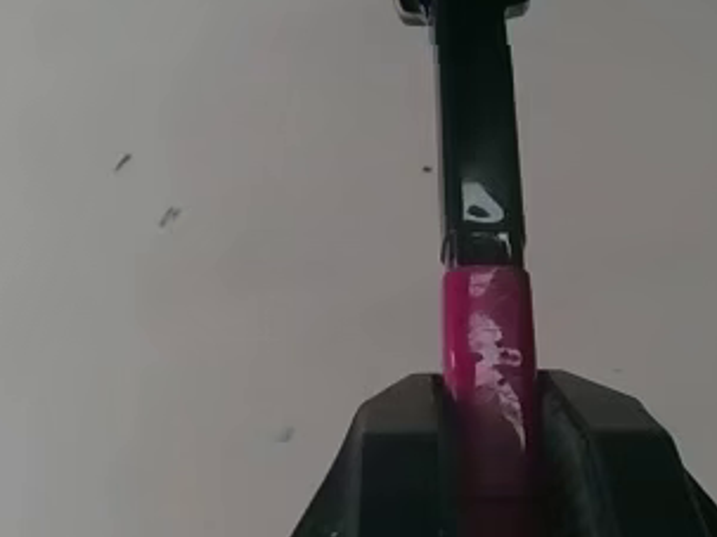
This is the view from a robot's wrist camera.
The distance between the lens and the point at [131, 183] is 228 mm.
In the depth comparison of the point at [121, 419] and the point at [453, 27], the closer one is the point at [453, 27].
The glossy pink cap at [491, 391] appears at a camera distance of 92 mm.
